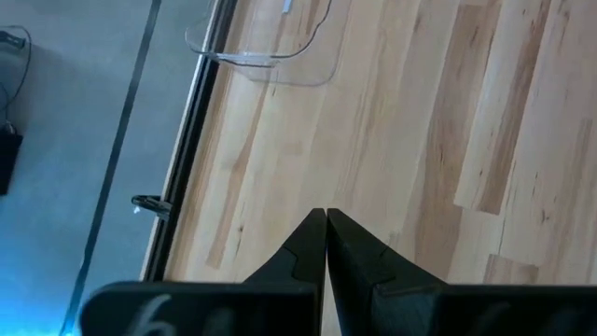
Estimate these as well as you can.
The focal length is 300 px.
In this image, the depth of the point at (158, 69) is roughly 1.72 m.
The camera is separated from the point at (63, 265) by 1.81 m.
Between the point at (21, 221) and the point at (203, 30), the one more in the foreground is the point at (203, 30).
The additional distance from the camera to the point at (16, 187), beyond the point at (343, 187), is 1.66 m.
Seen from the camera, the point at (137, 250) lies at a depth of 1.62 m.
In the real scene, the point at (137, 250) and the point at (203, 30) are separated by 1.51 m, point to point.
